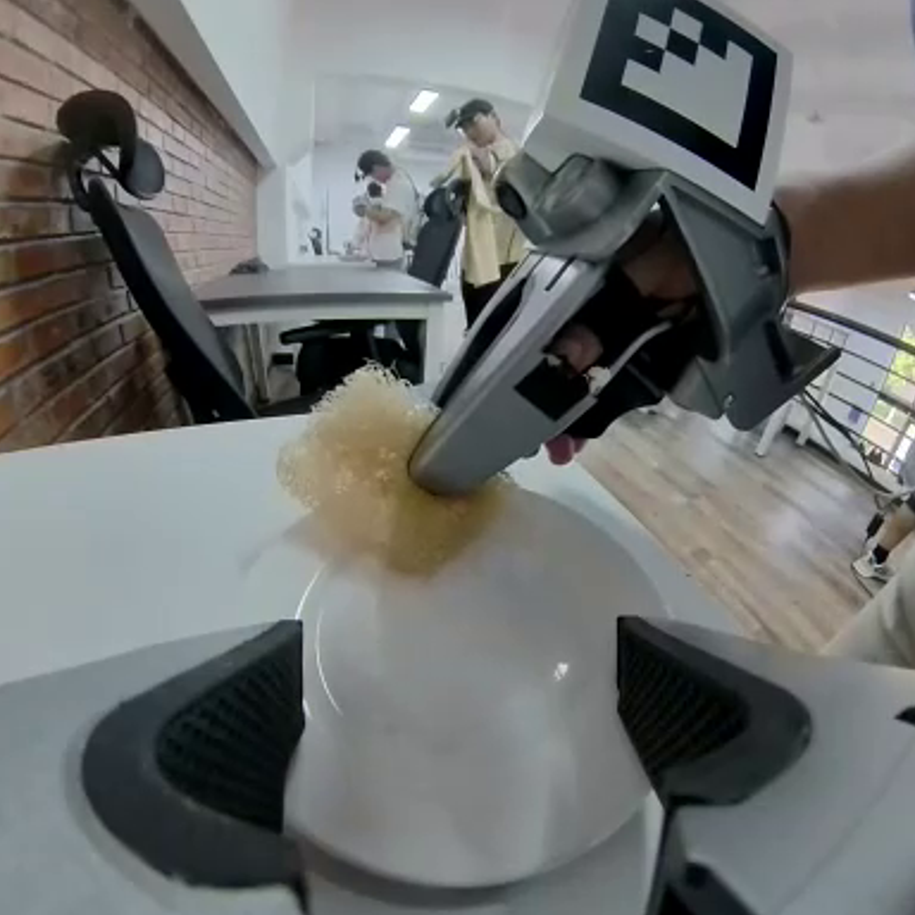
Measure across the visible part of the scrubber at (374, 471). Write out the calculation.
Physical size ≈ 8.6 cm
Opposite edges: (314, 410), (456, 554)
Size in pixels = sqrt((456 - 314)^2 + (554 - 410)^2) = 202 px
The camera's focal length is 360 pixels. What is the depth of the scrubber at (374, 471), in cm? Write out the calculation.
Distance from the camera = focal length * physical size / size in pixels = 360 * 8.6 / 202 = 15.3 cm
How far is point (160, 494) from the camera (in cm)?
16.2
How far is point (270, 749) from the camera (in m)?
0.046
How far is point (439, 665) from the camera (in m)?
0.107
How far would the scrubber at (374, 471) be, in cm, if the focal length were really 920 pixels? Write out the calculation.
Distance from the camera = focal length * physical size / size in pixels = 920 * 8.6 / 202 = 39.2 cm
